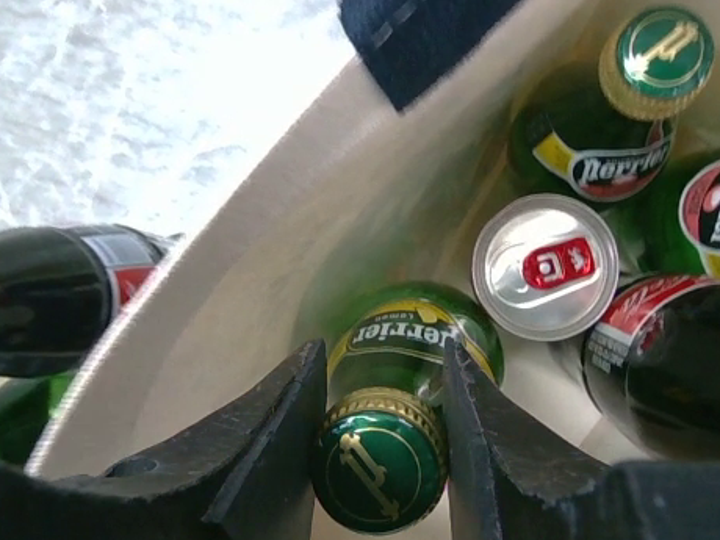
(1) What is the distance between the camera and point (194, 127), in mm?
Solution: 377 mm
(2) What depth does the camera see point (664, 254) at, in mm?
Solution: 257 mm
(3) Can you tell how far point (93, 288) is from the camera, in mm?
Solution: 223 mm
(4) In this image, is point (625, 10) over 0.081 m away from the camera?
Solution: yes
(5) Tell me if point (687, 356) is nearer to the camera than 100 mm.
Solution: no
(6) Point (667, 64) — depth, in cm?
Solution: 15.5 cm
